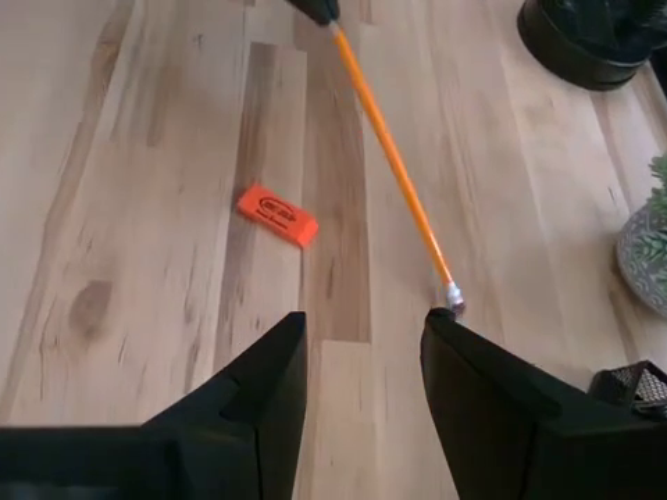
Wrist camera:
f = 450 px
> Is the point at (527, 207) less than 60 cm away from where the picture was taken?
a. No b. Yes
b.
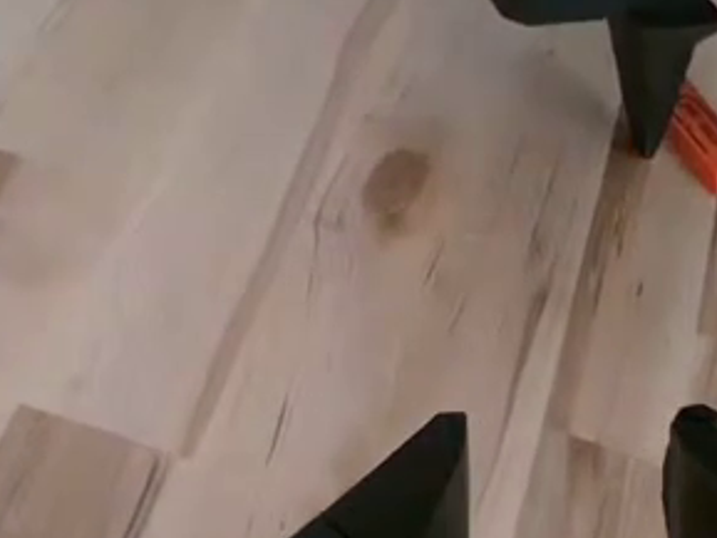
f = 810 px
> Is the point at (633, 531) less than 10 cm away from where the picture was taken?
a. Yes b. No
b.
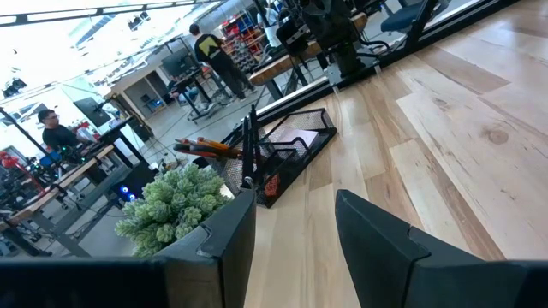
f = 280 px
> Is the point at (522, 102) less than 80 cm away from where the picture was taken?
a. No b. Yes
b.
